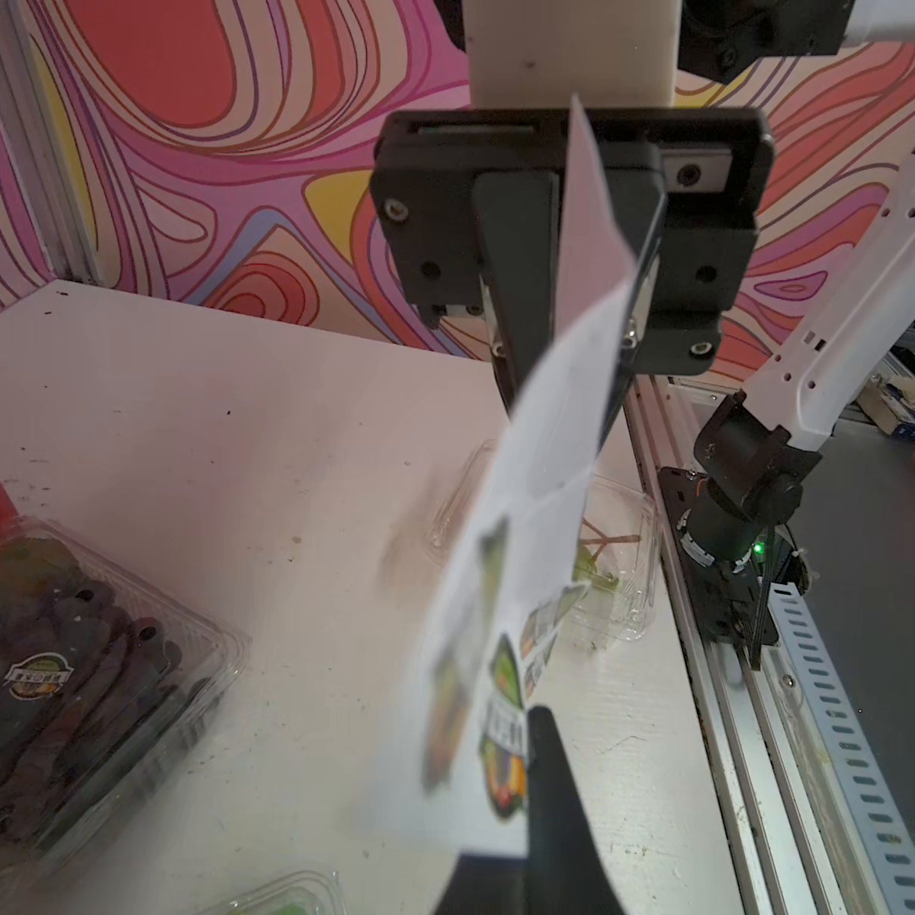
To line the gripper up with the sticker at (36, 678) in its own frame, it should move 238 mm to the left and 118 mm down.
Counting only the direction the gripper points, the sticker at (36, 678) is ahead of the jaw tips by 112 mm.
